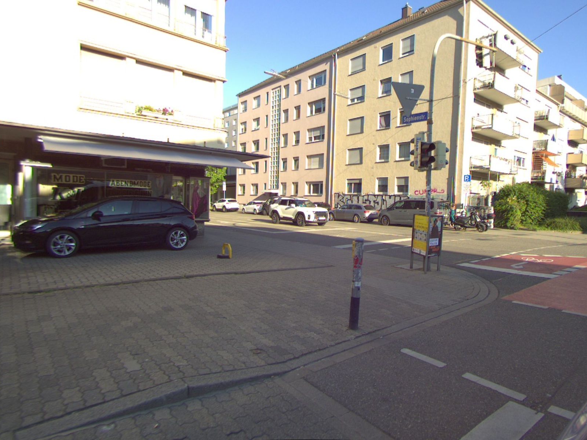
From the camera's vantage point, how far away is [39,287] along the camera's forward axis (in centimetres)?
523

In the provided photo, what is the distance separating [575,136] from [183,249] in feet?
159

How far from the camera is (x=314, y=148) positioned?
38.4m

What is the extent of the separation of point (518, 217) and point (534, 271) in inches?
684

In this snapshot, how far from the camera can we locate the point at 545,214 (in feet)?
76.8

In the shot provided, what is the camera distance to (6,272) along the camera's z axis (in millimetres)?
6741

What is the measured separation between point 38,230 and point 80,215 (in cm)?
88

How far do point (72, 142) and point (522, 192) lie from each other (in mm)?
25265

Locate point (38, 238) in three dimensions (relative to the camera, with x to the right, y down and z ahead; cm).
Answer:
(-573, 41, 846)

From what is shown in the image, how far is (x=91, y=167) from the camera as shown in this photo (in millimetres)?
11010

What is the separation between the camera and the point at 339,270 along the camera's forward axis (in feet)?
25.1

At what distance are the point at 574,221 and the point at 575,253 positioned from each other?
44.6 feet

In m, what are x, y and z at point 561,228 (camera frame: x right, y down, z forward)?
(16.41, 0.51, 21.63)

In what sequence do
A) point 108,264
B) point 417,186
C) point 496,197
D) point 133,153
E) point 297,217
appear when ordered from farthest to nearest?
point 417,186 > point 496,197 > point 297,217 > point 133,153 > point 108,264

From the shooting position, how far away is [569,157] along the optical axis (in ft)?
134

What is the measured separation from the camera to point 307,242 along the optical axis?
43.2 feet

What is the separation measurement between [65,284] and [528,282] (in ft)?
26.7

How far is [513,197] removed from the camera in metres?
23.2

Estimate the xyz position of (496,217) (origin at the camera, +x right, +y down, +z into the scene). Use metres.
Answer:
(13.56, -0.15, 23.75)

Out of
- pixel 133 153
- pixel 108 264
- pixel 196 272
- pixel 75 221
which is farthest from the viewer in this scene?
pixel 133 153

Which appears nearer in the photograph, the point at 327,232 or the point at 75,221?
the point at 75,221

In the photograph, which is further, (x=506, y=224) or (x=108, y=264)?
(x=506, y=224)

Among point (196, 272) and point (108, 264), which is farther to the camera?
point (108, 264)
